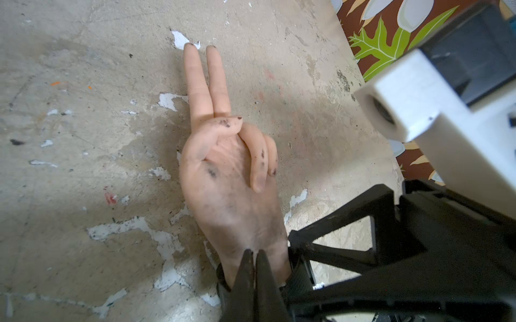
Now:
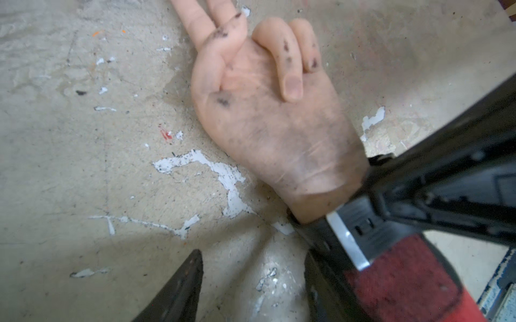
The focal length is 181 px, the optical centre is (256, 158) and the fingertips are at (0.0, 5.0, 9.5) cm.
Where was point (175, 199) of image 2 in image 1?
[104, 271]
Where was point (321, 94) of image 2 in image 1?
[272, 193]
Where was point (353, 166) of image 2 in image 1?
[280, 252]
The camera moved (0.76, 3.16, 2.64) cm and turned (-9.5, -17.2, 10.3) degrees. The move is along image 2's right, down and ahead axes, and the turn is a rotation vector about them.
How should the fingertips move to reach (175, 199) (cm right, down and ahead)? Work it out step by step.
Match in image 1: (104, 271)
Lens distortion: small, but non-square pixels can throw off triangulation
Estimated depth ~ 11.6 cm
Right of the camera ~ -5.1 cm
Down from the camera ~ 2.5 cm
Offset = (right, down, depth) - fingertips = (-5.1, 2.5, 11.6) - (0.0, 5.0, 9.5) = (-5.1, -2.5, 2.1) cm
Between the fingers? no
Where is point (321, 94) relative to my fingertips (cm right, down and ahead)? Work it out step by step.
Match in image 1: (272, 193)
Lens distortion: small, but non-square pixels can throw off triangulation
Estimated depth ~ 9.8 cm
Right of the camera ~ 3.6 cm
Down from the camera ~ -3.2 cm
Offset = (right, down, depth) - fingertips = (3.6, -3.2, 9.8) - (0.0, 5.0, 9.5) = (3.6, -8.2, 0.3) cm
Between the fingers? no
